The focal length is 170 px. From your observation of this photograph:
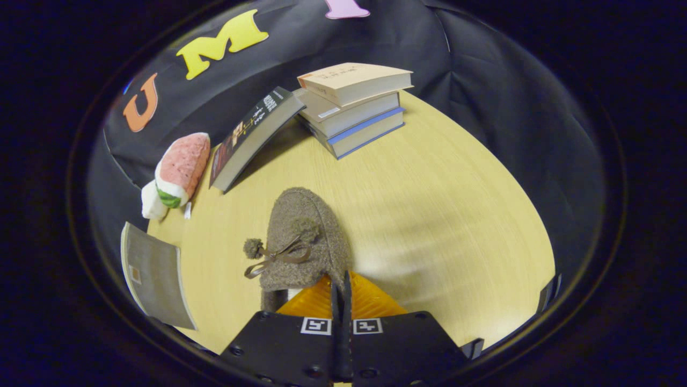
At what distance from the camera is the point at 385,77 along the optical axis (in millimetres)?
211

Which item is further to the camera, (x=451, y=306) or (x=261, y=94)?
(x=261, y=94)

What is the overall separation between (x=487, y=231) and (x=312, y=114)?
0.327 meters

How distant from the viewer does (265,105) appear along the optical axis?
281 millimetres

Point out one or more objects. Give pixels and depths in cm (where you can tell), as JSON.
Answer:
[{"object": "brown fuzzy shoe", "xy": [300, 236]}, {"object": "pale wooden table", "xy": [440, 215], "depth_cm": 19.8}, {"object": "grey booklet", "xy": [153, 274]}, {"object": "dark book", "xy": [252, 137], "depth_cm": 26.3}]

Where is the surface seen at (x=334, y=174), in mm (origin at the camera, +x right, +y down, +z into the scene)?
(-23, -41, 278)

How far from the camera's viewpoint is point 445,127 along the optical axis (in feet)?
0.961

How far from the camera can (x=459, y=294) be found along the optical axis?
12.7cm

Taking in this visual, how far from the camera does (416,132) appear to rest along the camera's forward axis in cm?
29.9

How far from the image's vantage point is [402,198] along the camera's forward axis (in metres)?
0.225

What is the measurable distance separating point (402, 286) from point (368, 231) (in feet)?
0.282

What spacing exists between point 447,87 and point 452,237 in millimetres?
786

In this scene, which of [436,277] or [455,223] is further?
[455,223]

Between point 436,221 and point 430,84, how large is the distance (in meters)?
0.735

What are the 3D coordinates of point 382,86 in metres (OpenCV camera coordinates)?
(0.056, -0.206, 0.223)

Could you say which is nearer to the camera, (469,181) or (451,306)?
(451,306)

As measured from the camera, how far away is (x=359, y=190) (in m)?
0.249

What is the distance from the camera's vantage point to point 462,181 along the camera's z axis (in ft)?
0.721
